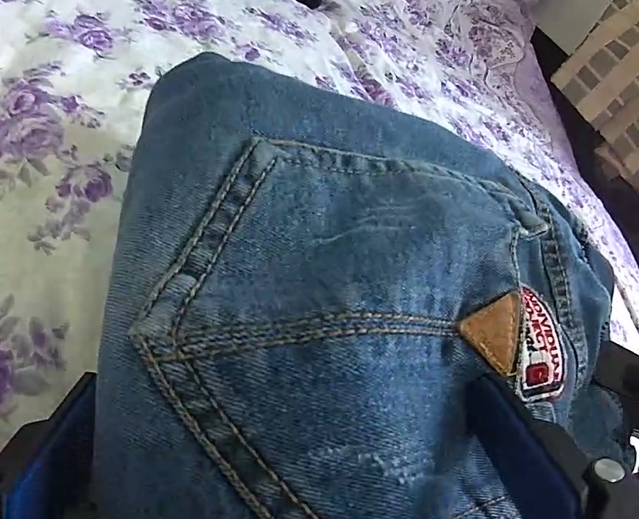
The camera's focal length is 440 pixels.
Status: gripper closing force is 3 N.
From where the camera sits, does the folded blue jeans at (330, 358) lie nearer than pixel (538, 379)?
Yes.

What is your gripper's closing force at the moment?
My gripper's closing force is 3 N.

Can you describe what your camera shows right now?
A folded piece of blue denim with a stitched pocket, a brown triangular patch and a red and white label lies on floral fabric, with parts of the gripper at the lower edges.

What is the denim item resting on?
It is lying on a pale fabric with a purple floral print.

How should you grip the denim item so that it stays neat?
Close your jaws around all of its layers together and lift it slowly so it doesn't come unfolded.

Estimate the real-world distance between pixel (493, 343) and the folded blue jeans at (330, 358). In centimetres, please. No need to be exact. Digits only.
5

